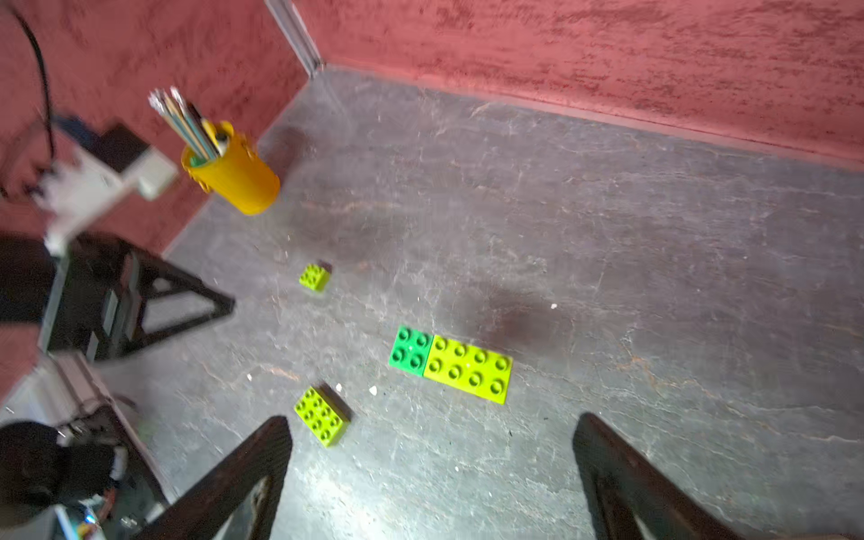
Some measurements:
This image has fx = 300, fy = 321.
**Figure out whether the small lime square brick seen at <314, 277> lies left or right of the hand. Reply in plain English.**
The answer is left.

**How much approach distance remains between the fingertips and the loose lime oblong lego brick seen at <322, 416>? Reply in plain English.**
Something like 18.4 cm.

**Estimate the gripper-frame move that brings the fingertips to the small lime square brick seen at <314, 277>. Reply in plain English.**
The hand-frame displacement from the fingertips to the small lime square brick seen at <314, 277> is 17.0 cm left, 12.8 cm down and 32.8 cm forward.

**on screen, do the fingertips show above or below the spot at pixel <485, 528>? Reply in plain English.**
The fingertips appear above the spot at pixel <485, 528> in the photo.

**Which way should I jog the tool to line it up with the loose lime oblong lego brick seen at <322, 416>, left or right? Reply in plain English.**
It's left for the loose lime oblong lego brick seen at <322, 416>.

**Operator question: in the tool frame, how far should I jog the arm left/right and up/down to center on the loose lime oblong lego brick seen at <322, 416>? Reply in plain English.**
The in-plane displacement from the gripper axis to the loose lime oblong lego brick seen at <322, 416> amounts to 12.6 cm left and 22.4 cm down.

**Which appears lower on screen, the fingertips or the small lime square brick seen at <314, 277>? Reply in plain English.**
In the camera image, the fingertips appear lower than the small lime square brick seen at <314, 277>.

